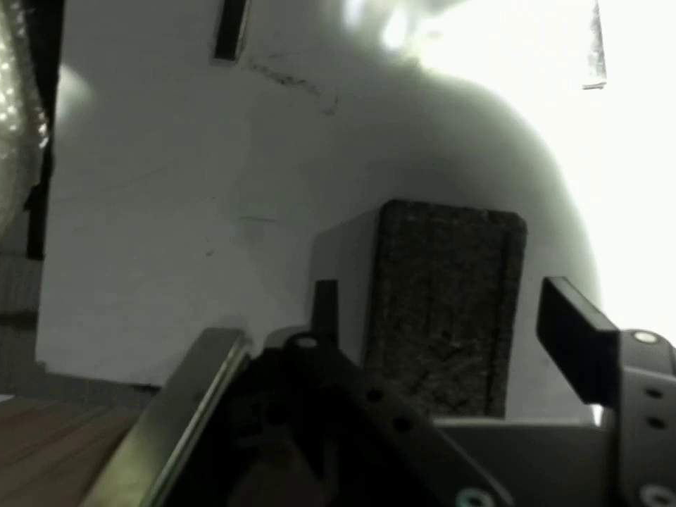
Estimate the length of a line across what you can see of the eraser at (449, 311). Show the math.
Physical span ≈ 5.5 cm
Opposite edges: (369, 302), (514, 319)
Apparent span = √((514 − 369)² + (319 − 302)²) = 146 px
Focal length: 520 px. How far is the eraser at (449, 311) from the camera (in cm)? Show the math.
Distance = focal length × physical span / apparent span = 520 × 5.5 / 146 = 19.6 cm
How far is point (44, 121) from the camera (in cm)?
24.1
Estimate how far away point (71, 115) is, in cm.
21.2
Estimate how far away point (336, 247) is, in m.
0.204
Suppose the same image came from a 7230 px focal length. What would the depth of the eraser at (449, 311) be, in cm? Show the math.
Distance = focal length × physical span / apparent span = 7230 × 5.5 / 146 = 272.4 cm
